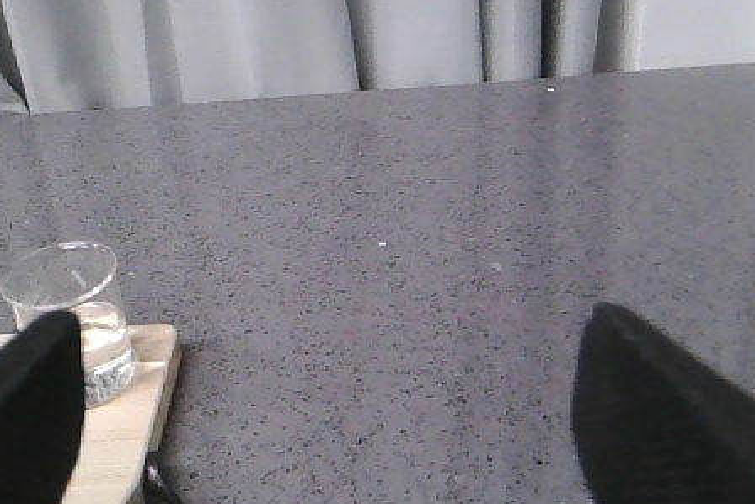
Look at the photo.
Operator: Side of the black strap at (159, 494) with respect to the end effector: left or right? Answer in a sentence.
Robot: From the hand's current position, the black strap at (159, 494) is to the left.
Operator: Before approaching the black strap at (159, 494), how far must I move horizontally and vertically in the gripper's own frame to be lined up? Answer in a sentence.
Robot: Aligning the claw with the black strap at (159, 494) in the gripper's frame takes 7.3cm left and 18.2cm down.
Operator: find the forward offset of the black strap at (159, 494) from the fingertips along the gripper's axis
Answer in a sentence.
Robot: Along the tool axis, the black strap at (159, 494) sits beyond the tool tip by 16.8cm.
